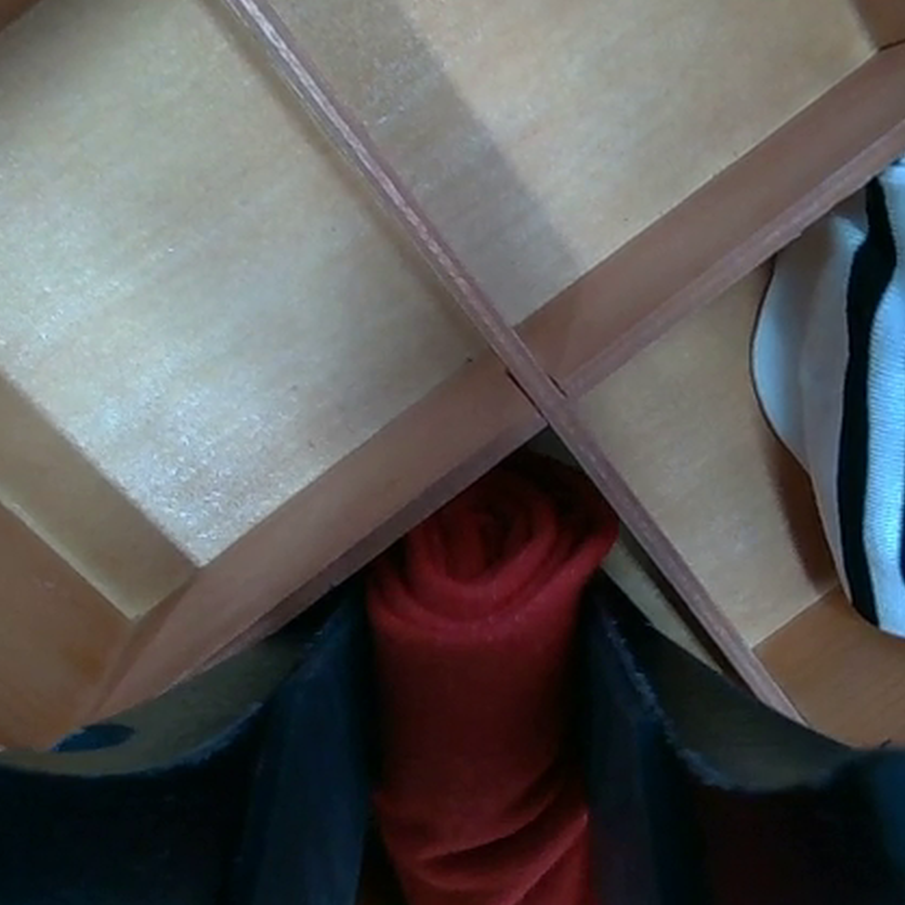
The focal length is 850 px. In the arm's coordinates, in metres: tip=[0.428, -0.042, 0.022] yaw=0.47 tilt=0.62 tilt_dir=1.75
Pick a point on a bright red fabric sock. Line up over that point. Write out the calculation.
Bright red fabric sock: at (475, 598)
Spot straight below the gripper: (478, 580)
Gap right in the picture ≈ -0.006 m
Gap up in the picture ≈ 0.011 m, ignoring height (the point only appears below the landing spot because of the viewpoint)
Picture right, in the arm's axes = (cos(yaw), sin(yaw)) = (cos(0.47), sin(0.47)) = (0.892, 0.453)
Picture up, in the arm's axes = (-sin(yaw), cos(yaw)) = (-0.453, 0.892)
Move = gap right × picture right + gap up × picture up = -0.006 × (0.892, 0.453) + 0.011 × (-0.453, 0.892) = (-0.010, 0.007) m
New position = tip + move = (0.428, -0.042) + (-0.010, 0.007) = (0.418, -0.035) m
Length of the move = √((-0.010)² + 0.007²) = 0.012 m
Lined up before moving (within 0.02 m)? 0.012 < 0.02, so yes
